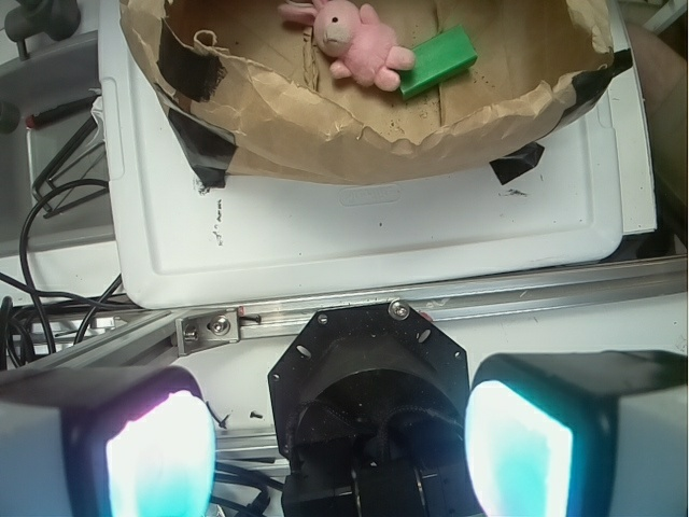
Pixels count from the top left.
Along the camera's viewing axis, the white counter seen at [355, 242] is 278 mm out.
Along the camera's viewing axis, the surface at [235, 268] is 281 mm out.
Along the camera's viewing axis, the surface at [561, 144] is 271 mm out.
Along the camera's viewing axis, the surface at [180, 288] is 280 mm out.
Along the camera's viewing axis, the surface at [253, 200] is 282 mm out.
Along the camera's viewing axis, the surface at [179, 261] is 283 mm out.
